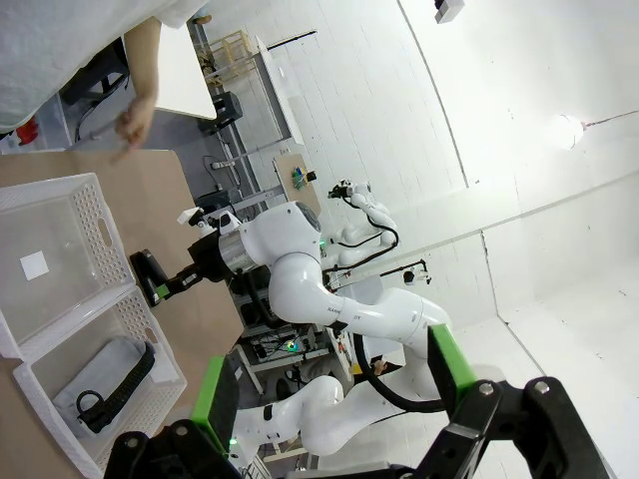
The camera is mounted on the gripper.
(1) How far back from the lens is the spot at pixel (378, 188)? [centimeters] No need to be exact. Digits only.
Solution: 416
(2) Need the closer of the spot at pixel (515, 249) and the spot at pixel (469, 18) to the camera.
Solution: spot at pixel (469, 18)
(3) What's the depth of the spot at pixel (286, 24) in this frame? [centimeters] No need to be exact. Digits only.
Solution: 369
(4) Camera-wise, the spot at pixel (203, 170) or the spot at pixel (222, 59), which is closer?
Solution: spot at pixel (203, 170)
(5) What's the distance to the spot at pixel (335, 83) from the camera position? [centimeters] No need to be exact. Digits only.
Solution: 385
